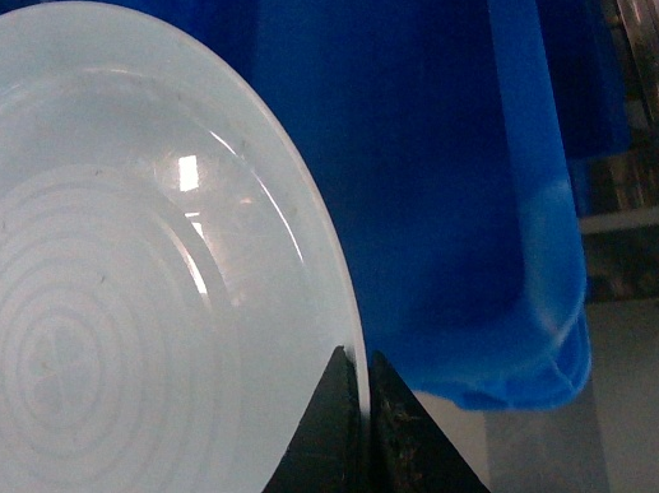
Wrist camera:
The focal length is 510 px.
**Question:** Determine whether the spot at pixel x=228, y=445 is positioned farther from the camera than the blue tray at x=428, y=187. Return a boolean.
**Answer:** false

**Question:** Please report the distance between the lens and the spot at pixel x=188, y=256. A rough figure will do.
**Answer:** 124 millimetres

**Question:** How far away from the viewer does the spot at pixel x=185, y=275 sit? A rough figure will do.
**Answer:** 123 millimetres

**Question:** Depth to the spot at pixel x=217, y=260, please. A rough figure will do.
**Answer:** 121 millimetres

